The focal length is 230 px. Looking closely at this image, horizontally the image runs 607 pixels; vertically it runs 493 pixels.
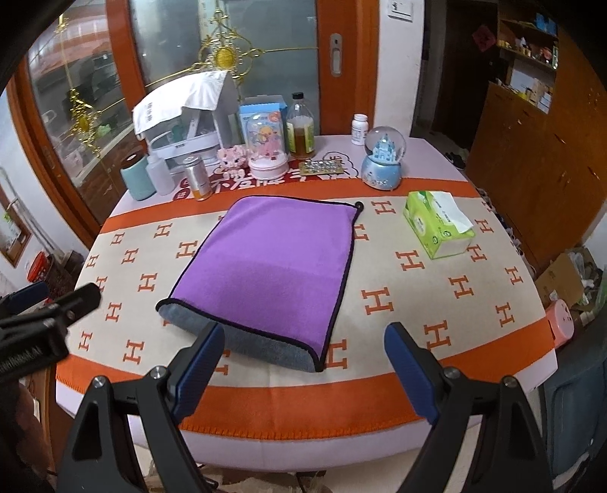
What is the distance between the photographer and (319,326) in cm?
34.0

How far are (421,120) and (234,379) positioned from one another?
386.1 cm

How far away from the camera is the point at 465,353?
291 mm

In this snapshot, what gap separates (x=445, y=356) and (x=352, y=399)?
0.16 m

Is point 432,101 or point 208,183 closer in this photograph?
point 208,183

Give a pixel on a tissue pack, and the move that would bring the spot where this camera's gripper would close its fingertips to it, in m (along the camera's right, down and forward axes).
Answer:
[436,223], offset (0.244, -0.105, 0.248)

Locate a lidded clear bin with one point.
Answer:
(190, 128)

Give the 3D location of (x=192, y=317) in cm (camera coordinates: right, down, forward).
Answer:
(-18.0, 9.3, 33.7)

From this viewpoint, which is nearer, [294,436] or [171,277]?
[294,436]

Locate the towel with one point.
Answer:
(273,261)

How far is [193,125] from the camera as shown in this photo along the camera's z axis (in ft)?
1.76

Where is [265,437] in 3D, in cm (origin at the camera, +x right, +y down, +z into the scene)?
(-5.3, 23.9, 24.5)

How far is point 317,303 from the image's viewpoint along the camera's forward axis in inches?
14.28

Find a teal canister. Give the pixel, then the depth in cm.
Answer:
(137, 176), 52.2 cm

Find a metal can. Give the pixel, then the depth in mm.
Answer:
[197,178], 500 mm

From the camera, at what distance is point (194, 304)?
0.37 meters

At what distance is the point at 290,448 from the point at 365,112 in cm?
92.5

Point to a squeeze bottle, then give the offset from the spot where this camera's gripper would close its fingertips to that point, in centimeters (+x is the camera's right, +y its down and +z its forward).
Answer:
(159, 174), offset (-41.3, -28.2, 40.8)

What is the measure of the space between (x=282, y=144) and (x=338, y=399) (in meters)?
0.59

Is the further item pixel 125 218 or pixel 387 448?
pixel 125 218

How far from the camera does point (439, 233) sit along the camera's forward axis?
0.37 meters

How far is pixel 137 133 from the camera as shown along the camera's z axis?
479 mm

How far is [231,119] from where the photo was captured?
653mm
